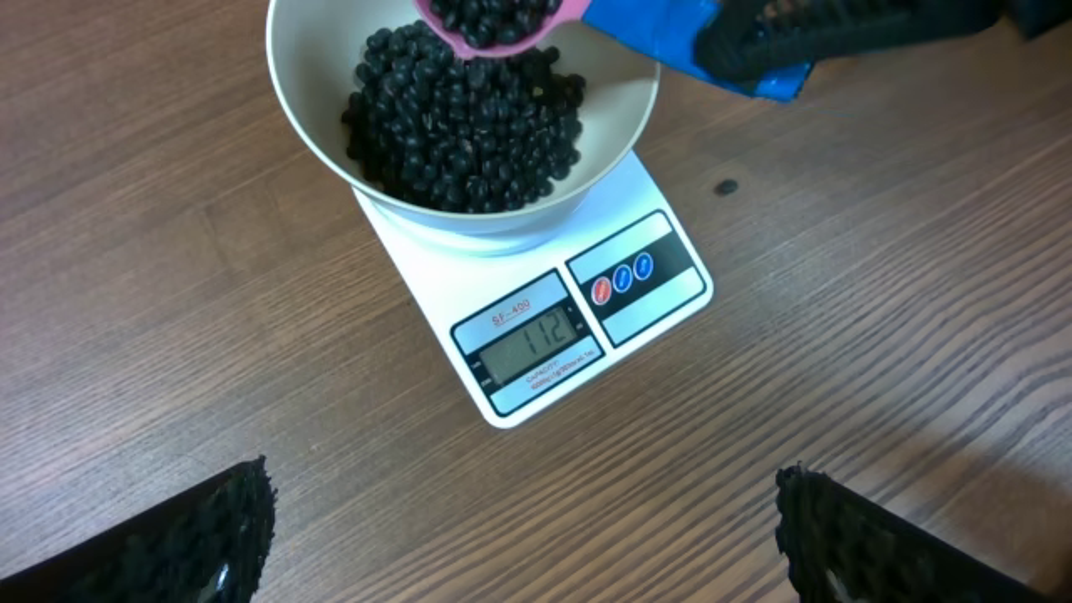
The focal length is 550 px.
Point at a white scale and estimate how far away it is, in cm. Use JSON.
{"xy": [545, 310], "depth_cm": 29.5}
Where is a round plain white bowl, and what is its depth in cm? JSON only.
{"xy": [319, 27], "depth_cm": 25.2}
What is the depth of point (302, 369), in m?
0.293
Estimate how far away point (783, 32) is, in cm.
17.9
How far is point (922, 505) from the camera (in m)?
0.323
